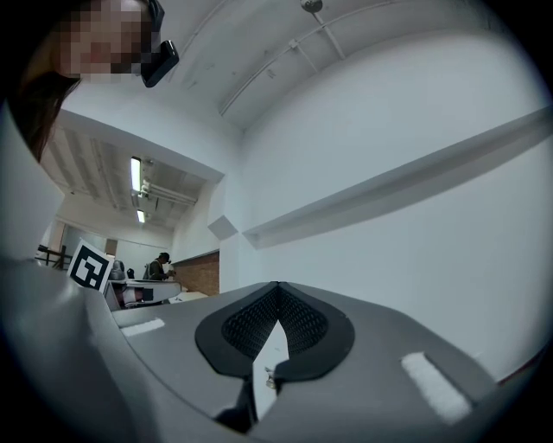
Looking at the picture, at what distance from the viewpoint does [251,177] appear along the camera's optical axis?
3.973ft

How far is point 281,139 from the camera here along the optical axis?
1046 mm

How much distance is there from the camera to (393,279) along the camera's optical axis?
1.508 feet

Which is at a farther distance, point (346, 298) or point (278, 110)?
point (278, 110)

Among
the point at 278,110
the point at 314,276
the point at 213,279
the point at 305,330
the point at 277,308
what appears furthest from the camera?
the point at 213,279

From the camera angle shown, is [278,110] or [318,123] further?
[278,110]

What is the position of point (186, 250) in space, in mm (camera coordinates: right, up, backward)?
(-2164, -739, -2684)

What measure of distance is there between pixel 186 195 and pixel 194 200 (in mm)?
304

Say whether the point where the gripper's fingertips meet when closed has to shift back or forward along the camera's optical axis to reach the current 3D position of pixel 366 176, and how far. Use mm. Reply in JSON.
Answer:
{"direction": "forward", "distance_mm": 414}

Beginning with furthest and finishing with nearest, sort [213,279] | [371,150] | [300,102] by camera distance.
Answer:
[213,279] > [300,102] > [371,150]

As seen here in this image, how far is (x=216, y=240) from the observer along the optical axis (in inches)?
61.53

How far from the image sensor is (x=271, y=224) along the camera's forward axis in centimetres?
98.1

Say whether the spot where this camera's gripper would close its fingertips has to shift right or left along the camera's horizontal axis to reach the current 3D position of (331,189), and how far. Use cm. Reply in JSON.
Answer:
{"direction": "right", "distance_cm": 28.5}

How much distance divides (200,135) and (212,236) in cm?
127.8

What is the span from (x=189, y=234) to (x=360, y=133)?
3.41 meters

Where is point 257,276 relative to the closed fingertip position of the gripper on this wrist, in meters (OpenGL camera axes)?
(-0.171, -0.444, -0.968)

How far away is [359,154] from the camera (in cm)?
55.9

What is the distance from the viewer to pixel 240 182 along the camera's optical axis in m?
1.32

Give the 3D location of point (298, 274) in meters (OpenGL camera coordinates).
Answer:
(0.140, -0.368, -0.821)

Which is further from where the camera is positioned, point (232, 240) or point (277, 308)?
point (232, 240)

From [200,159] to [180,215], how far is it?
4.18 m

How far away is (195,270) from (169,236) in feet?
12.88

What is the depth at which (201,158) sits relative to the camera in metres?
1.14

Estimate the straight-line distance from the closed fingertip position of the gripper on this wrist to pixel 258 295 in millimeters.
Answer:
21

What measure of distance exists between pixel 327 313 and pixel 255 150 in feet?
4.97

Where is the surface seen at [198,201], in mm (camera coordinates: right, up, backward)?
(-1879, 431, -2807)

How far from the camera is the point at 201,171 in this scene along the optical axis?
1.24 meters
